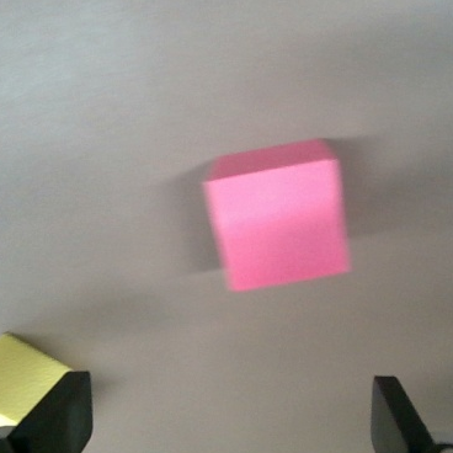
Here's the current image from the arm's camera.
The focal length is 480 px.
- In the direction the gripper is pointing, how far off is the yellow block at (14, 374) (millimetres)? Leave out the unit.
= 131
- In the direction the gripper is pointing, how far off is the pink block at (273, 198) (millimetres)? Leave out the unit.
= 72
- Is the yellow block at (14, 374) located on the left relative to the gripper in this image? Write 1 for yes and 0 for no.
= 1
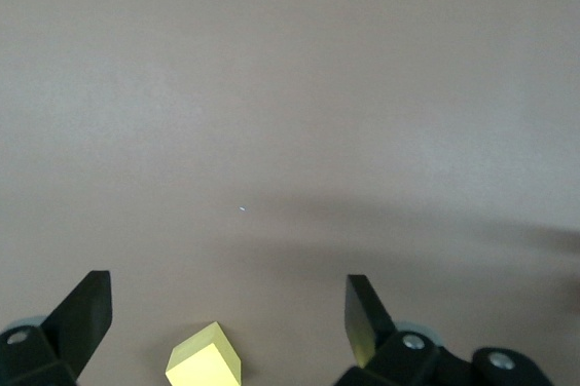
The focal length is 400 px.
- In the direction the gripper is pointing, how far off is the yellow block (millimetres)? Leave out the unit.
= 259
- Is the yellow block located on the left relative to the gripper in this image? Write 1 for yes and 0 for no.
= 1
